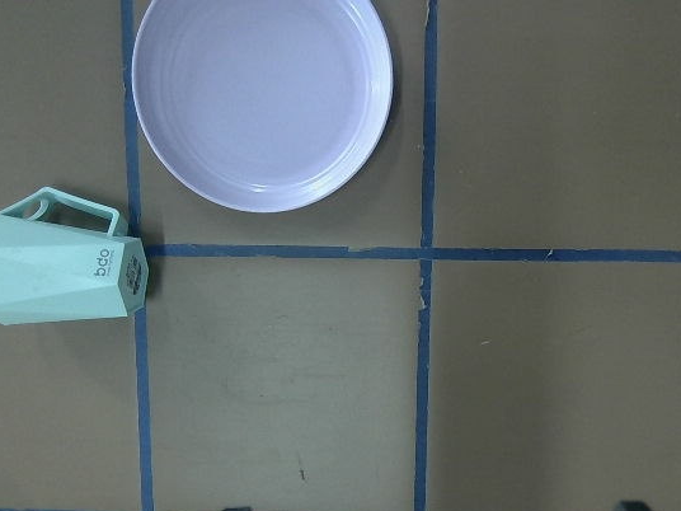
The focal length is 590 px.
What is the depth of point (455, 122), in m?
0.472
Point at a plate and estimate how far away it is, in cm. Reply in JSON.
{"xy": [262, 95], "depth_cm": 47.1}
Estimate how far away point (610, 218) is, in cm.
47.8
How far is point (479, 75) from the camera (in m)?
0.467
